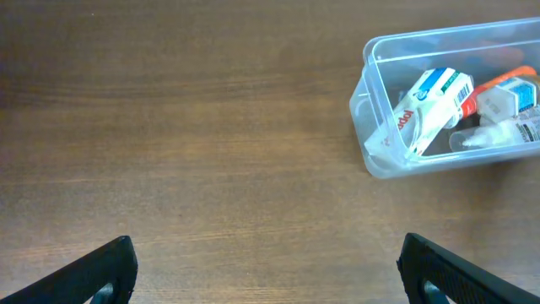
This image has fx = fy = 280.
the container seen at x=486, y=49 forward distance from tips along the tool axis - 25.7 cm.
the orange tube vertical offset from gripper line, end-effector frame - 1.5 cm up.
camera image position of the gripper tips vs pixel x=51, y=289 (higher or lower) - Higher.
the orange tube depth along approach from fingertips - 28.4 cm.
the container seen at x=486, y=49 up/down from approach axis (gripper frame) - 4.2 cm up.
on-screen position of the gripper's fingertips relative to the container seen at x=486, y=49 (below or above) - Below.
